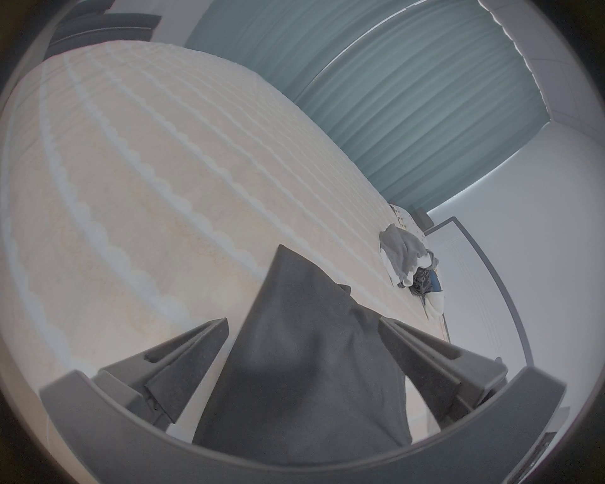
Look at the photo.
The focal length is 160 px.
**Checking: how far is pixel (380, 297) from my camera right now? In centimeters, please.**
about 32.1 cm

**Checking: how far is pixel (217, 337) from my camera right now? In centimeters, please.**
about 7.8 cm

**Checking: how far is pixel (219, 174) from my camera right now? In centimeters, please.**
about 18.7 cm

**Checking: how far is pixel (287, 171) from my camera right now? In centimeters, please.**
about 31.4 cm

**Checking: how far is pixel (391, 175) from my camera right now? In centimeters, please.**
about 139.9 cm

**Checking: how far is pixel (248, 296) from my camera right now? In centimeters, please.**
about 14.2 cm

